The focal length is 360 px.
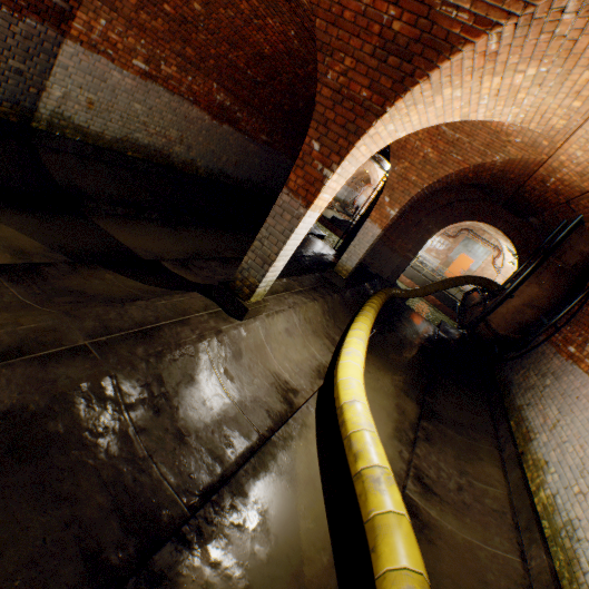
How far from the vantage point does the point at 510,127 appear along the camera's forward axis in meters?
5.81

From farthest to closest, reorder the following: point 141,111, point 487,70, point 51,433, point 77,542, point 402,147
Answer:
1. point 402,147
2. point 141,111
3. point 487,70
4. point 51,433
5. point 77,542

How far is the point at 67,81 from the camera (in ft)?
19.4

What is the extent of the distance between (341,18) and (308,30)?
4012 millimetres

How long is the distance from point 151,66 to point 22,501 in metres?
7.58

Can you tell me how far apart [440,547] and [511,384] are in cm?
576

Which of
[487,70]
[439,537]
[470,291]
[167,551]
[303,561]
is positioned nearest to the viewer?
[167,551]

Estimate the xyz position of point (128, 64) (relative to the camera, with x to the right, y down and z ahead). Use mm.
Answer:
(-3154, -4375, 6490)

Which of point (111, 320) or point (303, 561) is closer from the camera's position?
point (303, 561)

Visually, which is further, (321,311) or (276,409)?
(321,311)

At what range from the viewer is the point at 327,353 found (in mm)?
6639

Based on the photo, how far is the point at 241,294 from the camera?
5116mm

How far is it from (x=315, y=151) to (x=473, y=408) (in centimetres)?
679

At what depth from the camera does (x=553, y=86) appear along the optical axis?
377 cm

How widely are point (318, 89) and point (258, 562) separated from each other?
188 inches

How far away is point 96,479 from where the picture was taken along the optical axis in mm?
2554

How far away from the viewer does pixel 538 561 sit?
4.16 metres

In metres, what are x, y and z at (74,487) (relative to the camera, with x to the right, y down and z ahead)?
(-1.53, 1.33, 2.42)

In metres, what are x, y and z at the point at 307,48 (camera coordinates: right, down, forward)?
(0.29, -5.62, 8.00)

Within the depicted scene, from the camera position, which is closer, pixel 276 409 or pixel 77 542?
pixel 77 542

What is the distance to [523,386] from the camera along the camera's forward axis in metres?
8.02

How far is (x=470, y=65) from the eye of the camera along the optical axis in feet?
11.0

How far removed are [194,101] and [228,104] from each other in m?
1.16
